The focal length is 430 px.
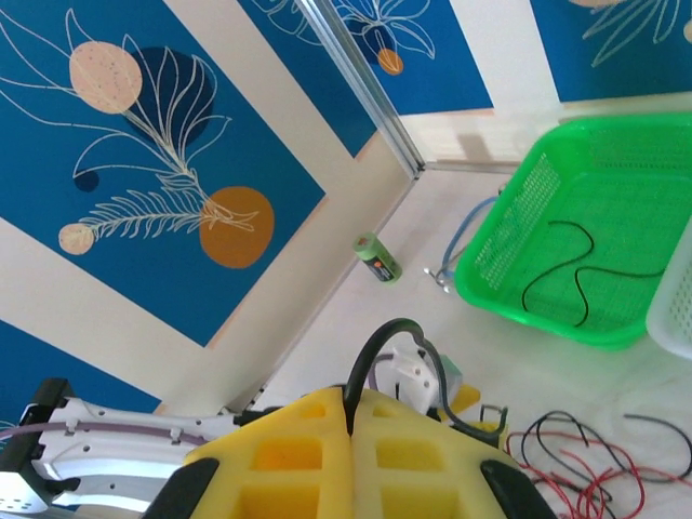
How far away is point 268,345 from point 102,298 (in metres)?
0.350

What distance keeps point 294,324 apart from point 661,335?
69.2 centimetres

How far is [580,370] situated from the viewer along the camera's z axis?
0.549 metres

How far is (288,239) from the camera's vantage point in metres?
0.908

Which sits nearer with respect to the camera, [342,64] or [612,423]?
[612,423]

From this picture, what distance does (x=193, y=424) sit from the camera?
41.9 centimetres

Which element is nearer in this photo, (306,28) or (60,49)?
(60,49)

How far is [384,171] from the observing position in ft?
3.406

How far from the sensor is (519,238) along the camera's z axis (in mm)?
693

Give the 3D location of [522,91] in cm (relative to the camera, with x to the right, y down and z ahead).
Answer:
(30.6, -28.8, 72.2)

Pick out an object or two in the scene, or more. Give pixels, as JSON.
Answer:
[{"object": "black cable", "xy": [395, 322]}]

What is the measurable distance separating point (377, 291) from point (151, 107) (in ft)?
1.713

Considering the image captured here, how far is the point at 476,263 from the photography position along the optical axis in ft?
2.128

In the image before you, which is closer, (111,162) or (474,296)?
(474,296)

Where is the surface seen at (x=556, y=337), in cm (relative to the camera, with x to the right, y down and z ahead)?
(29.8, 11.0, 59.3)

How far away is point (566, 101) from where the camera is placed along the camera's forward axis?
0.687 m

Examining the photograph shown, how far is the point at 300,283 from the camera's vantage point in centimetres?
95.0

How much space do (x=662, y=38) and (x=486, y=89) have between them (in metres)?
0.277
